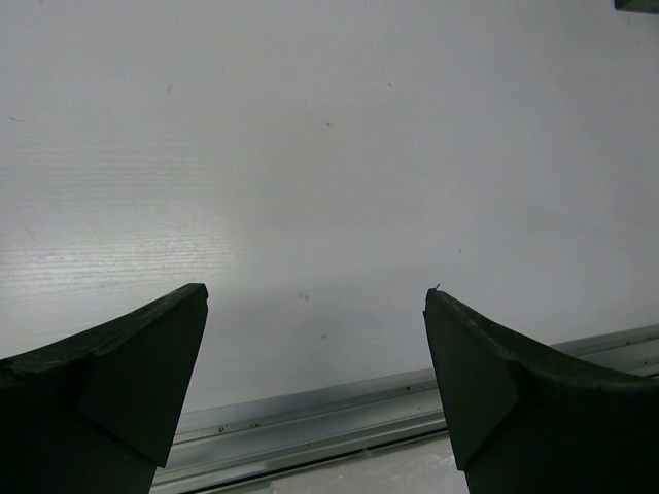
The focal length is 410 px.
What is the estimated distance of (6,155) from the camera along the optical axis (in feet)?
1.001

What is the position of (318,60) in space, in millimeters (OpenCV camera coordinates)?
(-10, -180, 379)

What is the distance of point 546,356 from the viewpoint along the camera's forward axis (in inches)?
3.30

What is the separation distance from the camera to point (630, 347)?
1.525ft

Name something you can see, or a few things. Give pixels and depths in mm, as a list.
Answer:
- aluminium rail (309, 412): 361 mm

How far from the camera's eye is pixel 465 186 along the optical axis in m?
0.412

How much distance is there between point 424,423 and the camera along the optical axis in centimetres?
39.3

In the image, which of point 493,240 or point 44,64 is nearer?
point 44,64

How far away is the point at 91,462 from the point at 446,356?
93 millimetres

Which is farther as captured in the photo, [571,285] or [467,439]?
[571,285]

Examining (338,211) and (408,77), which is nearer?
(338,211)

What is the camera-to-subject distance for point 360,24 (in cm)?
39.5

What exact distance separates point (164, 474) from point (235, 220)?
21.6 centimetres

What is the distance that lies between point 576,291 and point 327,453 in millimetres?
315

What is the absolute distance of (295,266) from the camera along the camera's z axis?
14.14 inches

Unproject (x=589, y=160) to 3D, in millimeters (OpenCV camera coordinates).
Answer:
(298, -104, 459)

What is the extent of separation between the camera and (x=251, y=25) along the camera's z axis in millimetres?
365

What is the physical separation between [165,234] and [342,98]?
0.204m
